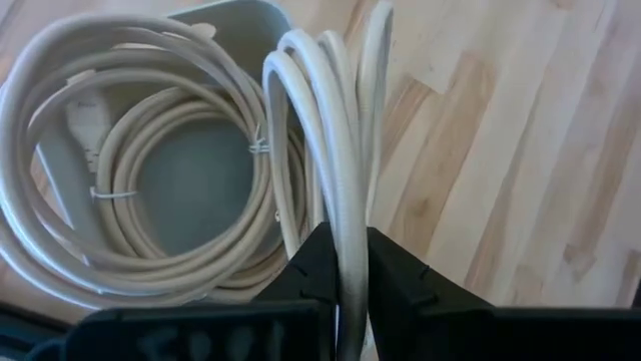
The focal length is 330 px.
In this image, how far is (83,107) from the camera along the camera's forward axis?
0.166 meters

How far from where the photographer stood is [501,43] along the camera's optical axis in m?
0.289

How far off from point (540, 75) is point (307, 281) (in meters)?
0.329

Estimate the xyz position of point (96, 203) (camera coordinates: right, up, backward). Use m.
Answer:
(-0.119, -0.010, -0.169)

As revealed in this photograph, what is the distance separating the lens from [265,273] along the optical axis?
19.4 centimetres

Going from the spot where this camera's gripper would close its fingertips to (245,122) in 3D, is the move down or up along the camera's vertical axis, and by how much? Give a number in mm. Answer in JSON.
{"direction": "up", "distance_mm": 55}

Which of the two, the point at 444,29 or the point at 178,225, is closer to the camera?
the point at 178,225

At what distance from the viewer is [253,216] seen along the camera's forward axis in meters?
0.184

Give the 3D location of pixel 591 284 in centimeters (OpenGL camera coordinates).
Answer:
(26.2, -9.9, -31.4)

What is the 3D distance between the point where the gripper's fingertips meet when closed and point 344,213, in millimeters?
31

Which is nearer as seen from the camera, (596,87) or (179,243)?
(179,243)

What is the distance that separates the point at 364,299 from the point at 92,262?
0.137 meters

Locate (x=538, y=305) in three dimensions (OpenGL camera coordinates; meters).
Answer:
(0.202, -0.115, -0.303)

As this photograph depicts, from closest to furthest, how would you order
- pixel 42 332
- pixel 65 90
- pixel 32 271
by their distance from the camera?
pixel 32 271 → pixel 65 90 → pixel 42 332

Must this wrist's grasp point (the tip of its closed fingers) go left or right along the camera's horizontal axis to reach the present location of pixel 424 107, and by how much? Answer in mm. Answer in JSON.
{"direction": "right", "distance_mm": 75}

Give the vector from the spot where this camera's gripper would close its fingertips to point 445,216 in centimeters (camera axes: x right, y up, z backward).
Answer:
(9.6, -0.9, -17.2)

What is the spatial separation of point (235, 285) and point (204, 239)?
0.045 m

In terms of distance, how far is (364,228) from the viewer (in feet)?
0.272

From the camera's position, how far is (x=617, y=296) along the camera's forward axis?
32.1cm

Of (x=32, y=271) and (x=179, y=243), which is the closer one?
(x=32, y=271)

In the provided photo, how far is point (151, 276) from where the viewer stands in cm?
15.8

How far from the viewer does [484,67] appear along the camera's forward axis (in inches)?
11.25

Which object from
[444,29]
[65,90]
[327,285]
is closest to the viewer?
[327,285]

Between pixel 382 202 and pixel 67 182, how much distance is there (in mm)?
208

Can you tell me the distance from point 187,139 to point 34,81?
3.45 inches

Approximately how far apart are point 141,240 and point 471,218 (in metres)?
0.255

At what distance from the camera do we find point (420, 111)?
275 millimetres
